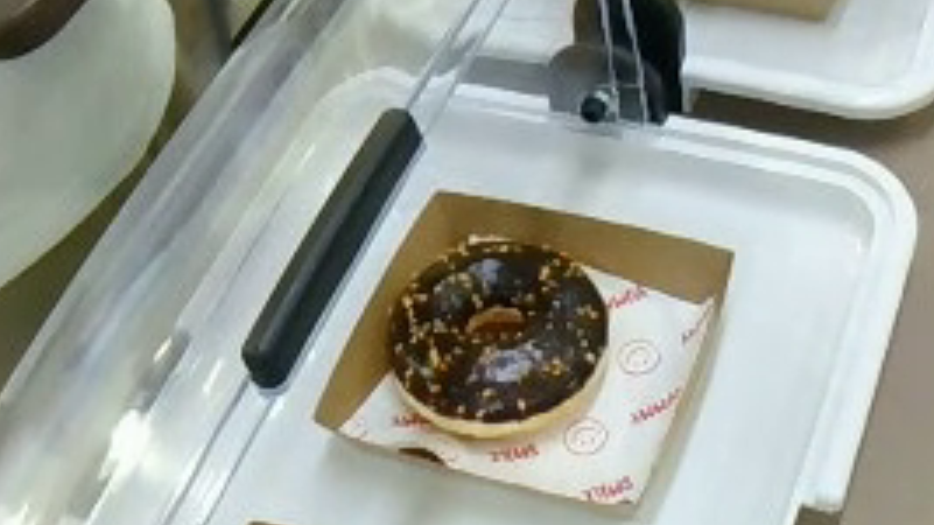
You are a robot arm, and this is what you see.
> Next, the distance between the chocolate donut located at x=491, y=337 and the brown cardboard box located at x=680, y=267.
The chocolate donut located at x=491, y=337 and the brown cardboard box located at x=680, y=267 are 91mm apart.
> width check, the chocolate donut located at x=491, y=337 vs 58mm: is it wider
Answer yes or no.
Yes
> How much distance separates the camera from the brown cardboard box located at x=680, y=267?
The range from the camera to the brown cardboard box located at x=680, y=267 is 547mm.
